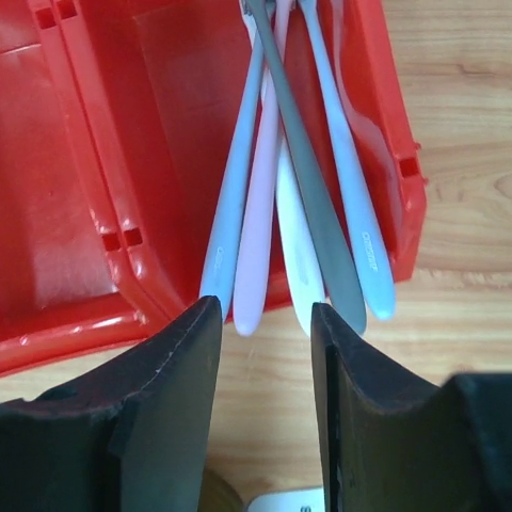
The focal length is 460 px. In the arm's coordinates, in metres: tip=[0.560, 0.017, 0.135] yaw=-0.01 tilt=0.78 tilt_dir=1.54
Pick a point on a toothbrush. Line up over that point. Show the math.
Toothbrush: pixel (367, 242)
Where the gripper would land: (269, 279)
Offset right in the picture: about 0.045 m
Offset up in the picture: about 0.016 m
Picture right, in the arm's axes = (cos(yaw), sin(yaw)) = (cos(-0.01), sin(-0.01)) = (1.000, -0.010)
Picture up, in the arm's axes = (-sin(yaw), cos(yaw)) = (0.010, 1.000)
Move = offset right * picture right + offset up * picture up = 0.045 * (1.000, -0.010) + 0.016 * (0.010, 1.000) = (0.045, 0.016) m
Goal = tip + move = (0.560, 0.017) + (0.045, 0.016) = (0.605, 0.033) m
Distance to move = sqrt(0.045^2 + 0.016^2) = 0.048 m
Lined up before moving (within 0.02 m)? 0.048 >= 0.02, so no
